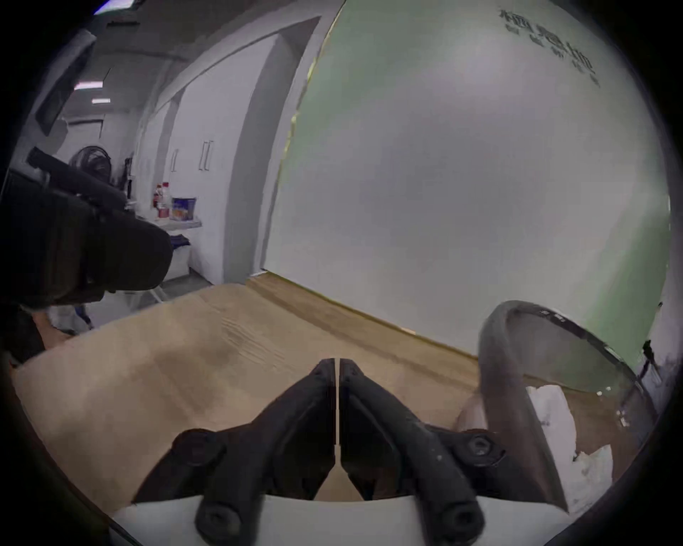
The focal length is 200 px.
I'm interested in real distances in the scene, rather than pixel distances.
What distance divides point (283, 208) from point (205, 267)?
1.643 meters

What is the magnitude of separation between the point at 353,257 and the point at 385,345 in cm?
15.9

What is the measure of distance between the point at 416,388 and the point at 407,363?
4.5cm

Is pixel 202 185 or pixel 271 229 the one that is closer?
pixel 271 229

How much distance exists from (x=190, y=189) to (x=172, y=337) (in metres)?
1.983

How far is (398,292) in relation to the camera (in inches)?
13.25

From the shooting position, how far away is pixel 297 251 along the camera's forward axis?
39.7cm

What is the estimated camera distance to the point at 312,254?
1.264 feet

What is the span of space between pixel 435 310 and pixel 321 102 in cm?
44.5

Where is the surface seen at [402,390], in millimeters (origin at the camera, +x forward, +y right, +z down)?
(216, 74, 144)

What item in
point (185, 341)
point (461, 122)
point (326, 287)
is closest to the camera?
point (185, 341)

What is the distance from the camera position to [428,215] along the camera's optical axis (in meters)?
0.290

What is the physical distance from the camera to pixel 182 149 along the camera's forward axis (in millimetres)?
1462

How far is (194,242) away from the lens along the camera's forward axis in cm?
159.0

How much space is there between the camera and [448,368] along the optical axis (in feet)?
0.864

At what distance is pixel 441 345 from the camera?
0.316 meters

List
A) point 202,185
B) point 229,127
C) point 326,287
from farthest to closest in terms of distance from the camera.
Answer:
point 202,185 → point 229,127 → point 326,287

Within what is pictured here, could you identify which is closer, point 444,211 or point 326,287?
point 444,211

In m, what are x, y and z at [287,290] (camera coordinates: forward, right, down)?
(0.383, -0.105, 0.034)

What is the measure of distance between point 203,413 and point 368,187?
37.3 cm

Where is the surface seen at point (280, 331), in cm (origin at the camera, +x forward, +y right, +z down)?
(27.2, -8.7, 8.2)

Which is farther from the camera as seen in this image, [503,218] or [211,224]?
[211,224]

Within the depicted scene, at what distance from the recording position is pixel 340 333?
11.76 inches
